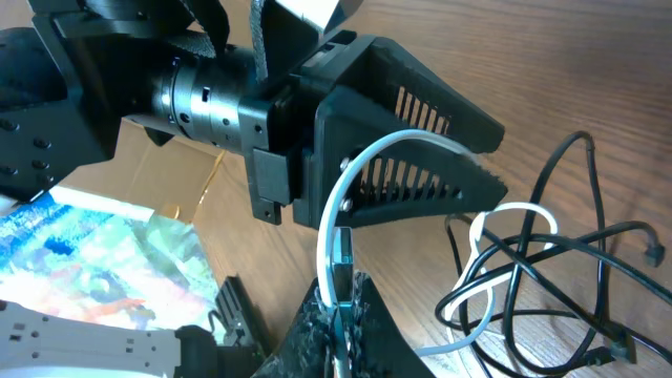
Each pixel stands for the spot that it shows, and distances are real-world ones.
(1) Could you work out the distance between the spot at (634, 42) and the spot at (589, 150)?
Solution: Approximately 10.8 centimetres.
(2) If you stretched a string from the spot at (429, 207) straight to the spot at (397, 305), how long would it be?
Solution: Approximately 29.4 centimetres.
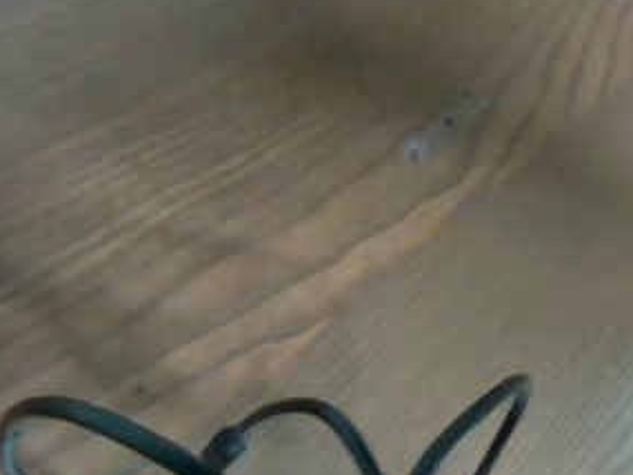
(3) Could you work out the distance between the spot at (1, 240) and the spot at (598, 287)?
Solution: Approximately 32.2 centimetres.
(4) If you stretched a string from the spot at (385, 374) straight to the spot at (34, 211), how long would it be?
Solution: Approximately 16.5 centimetres.
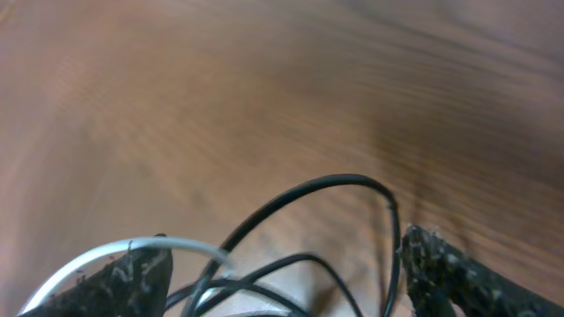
(5) Could you work out the distance between the spot at (252, 288) and the spot at (351, 49)?
Solution: Approximately 21.9 centimetres.
(6) If you stretched a string from the spot at (496, 216) straight to the spot at (162, 291), how long would it be?
Solution: Approximately 19.6 centimetres.
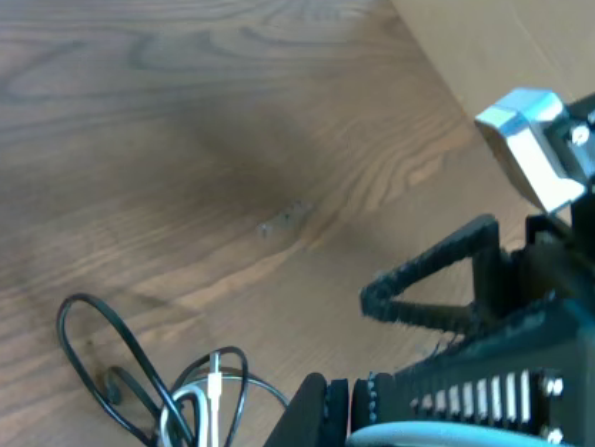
(7) Could you work out the distance between the spot at (301, 317) and the spot at (277, 46)?
Solution: Approximately 37.1 centimetres.
(8) If you stretched a string from the spot at (109, 342) straight to the spot at (10, 294), how long would it be?
Solution: Approximately 7.4 centimetres.
